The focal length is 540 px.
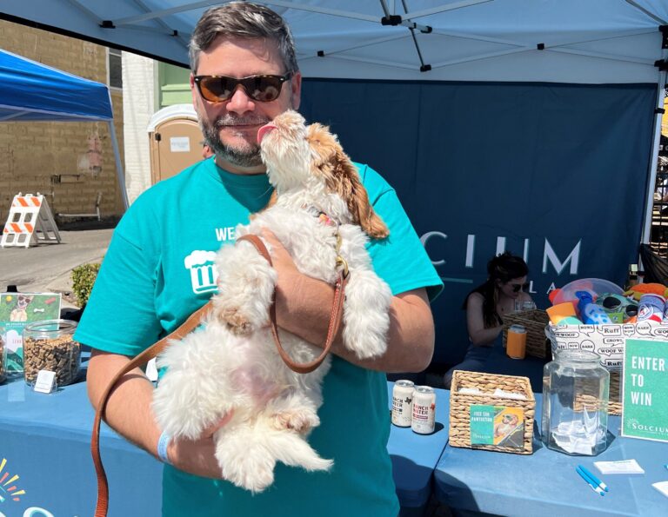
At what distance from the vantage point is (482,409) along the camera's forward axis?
225 cm

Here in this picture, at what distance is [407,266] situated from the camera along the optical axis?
1.33 meters

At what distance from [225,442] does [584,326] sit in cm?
212

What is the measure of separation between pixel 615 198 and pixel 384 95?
264cm

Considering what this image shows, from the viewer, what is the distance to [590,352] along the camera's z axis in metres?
2.62

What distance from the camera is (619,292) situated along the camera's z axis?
3.66 meters

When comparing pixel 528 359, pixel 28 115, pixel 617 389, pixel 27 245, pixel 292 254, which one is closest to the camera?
pixel 292 254

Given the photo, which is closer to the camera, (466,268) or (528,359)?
(528,359)

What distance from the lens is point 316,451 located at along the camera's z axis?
1.31 meters

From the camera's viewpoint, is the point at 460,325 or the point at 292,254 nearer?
the point at 292,254

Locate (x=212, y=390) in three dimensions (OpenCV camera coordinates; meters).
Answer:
(-0.26, 0.28, 1.15)

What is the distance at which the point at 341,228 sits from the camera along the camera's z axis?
1332 mm

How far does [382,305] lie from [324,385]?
266 mm

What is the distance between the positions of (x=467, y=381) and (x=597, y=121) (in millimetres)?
4092

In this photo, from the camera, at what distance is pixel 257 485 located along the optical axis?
1.11m

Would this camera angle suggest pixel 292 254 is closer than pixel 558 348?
Yes

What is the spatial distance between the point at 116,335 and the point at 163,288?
0.16 metres

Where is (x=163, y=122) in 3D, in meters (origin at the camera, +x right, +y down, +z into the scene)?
(-3.37, -2.69, 10.68)

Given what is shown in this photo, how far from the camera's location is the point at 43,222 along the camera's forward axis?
13.7m

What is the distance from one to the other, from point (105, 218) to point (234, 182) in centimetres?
1855

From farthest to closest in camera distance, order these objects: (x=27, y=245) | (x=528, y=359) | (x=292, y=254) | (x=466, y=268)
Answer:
(x=27, y=245) > (x=466, y=268) > (x=528, y=359) > (x=292, y=254)

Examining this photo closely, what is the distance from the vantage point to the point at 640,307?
281 centimetres

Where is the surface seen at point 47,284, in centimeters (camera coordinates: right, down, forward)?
(-478, 44, 903)
